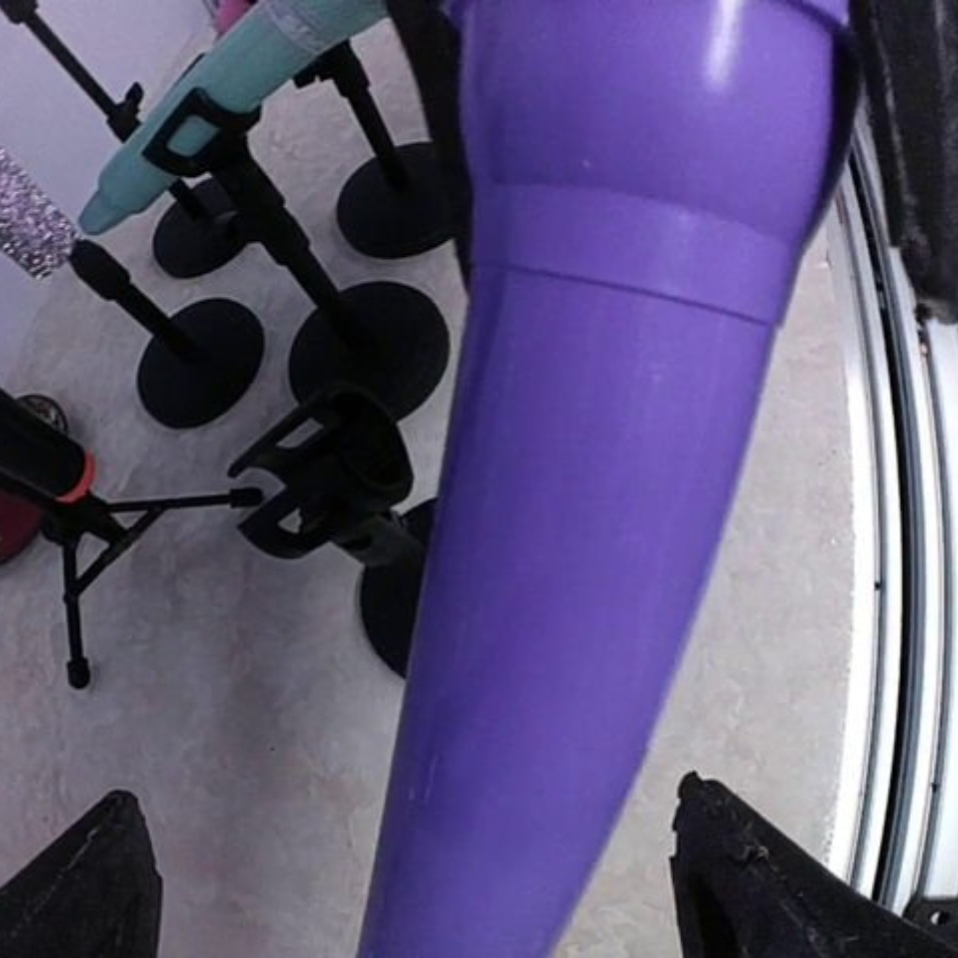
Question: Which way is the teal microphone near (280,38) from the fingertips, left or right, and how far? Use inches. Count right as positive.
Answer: -1.9

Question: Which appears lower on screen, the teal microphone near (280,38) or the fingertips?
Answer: the fingertips

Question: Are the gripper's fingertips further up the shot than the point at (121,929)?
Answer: yes

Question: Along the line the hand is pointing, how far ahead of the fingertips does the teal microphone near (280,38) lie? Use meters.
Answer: 0.224

